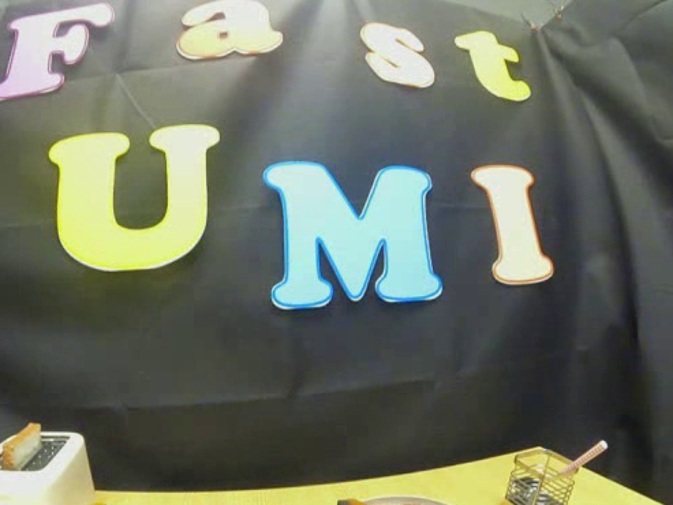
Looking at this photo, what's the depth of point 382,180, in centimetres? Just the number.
88.1

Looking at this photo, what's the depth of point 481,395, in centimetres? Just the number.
85.3

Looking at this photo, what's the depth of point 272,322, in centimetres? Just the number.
75.7

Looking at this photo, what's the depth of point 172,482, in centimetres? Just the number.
64.1

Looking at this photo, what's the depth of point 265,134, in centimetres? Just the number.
83.7

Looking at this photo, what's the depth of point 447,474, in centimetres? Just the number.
68.2

